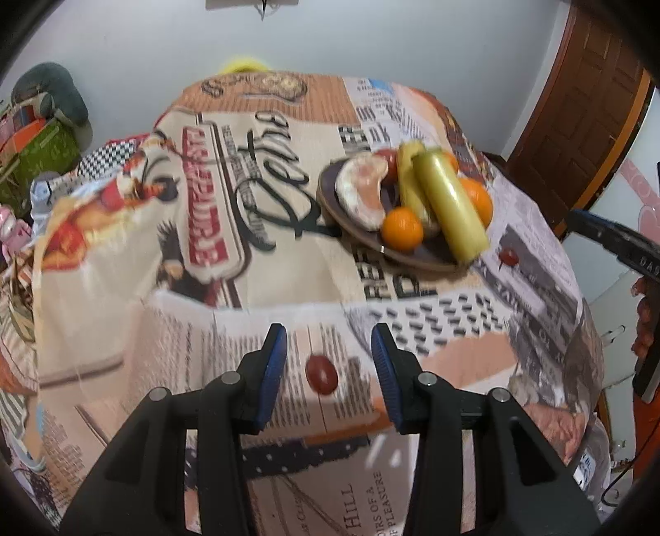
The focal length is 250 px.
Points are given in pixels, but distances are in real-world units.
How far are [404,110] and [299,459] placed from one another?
561 millimetres

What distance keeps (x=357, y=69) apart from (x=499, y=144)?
4.869ft

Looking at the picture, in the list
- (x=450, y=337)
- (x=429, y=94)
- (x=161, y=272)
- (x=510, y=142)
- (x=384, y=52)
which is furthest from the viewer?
(x=510, y=142)

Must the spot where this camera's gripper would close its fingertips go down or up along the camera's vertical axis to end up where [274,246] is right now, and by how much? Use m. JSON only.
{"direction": "up", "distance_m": 0.052}

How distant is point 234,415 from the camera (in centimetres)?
6.1

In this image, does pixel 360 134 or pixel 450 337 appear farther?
pixel 360 134

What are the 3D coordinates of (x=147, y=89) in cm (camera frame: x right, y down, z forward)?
(-88.2, -84.6, 74.3)

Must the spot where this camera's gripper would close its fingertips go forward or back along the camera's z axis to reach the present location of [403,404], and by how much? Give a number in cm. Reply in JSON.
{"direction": "back", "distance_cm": 6.4}

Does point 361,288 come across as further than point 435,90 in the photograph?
No

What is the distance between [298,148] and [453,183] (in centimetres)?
22.0

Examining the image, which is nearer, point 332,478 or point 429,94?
point 332,478

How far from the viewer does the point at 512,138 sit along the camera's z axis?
5.143 ft

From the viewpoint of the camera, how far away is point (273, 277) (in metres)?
0.20

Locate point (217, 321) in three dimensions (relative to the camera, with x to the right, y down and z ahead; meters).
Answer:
(-0.084, 0.041, 0.172)

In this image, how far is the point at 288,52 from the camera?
0.87 m

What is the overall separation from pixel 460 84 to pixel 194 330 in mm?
1823

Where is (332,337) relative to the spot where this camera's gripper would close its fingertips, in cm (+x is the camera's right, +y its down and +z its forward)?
(0.1, 1.6, 4.6)

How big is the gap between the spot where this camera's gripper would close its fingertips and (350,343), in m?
0.05

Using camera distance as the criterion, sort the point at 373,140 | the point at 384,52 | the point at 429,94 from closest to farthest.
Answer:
the point at 373,140, the point at 429,94, the point at 384,52

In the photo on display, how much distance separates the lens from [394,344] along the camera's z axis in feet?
0.32

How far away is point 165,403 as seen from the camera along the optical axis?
0.06m

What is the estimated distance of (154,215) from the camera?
0.20 m

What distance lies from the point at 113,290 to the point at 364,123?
0.44m

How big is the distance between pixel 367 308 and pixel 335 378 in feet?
0.21

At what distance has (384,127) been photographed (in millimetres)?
384

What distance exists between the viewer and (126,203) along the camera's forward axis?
0.18 meters

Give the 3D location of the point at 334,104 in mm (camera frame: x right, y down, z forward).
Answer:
(7, -317, 425)
